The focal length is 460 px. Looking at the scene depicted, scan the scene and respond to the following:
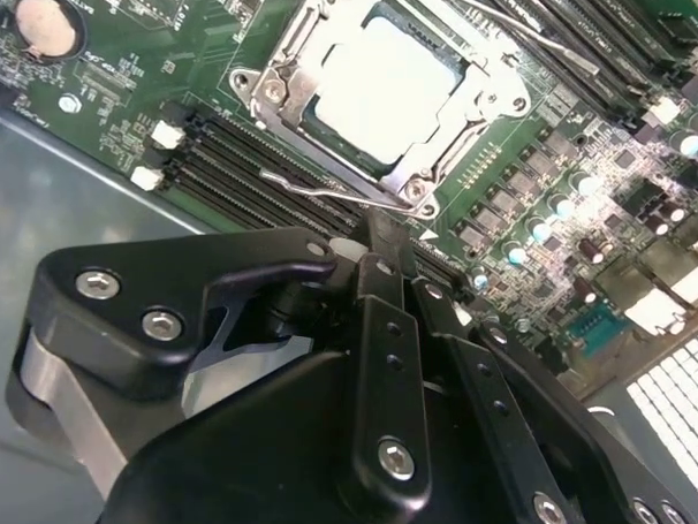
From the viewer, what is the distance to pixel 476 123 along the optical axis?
0.18m

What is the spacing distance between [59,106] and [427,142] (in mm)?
150

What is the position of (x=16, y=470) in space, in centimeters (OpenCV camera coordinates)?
(-20.9, 13.1, 28.4)

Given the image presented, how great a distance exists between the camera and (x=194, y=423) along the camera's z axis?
63 mm

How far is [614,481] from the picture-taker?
0.269ft

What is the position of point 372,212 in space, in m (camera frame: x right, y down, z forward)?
(0.008, -0.017, 0.157)

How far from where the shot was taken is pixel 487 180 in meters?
0.20

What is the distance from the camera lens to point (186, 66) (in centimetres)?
17.5

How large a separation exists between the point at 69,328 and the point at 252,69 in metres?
0.14

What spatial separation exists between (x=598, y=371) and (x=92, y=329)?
23.0 centimetres

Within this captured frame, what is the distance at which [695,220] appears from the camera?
7.99 inches

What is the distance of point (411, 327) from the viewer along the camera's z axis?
9.7 cm

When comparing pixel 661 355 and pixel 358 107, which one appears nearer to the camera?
pixel 358 107

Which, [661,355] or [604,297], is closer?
[661,355]

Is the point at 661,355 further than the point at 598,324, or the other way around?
the point at 598,324

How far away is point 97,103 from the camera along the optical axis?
182 millimetres

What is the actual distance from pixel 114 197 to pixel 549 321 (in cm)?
21.9
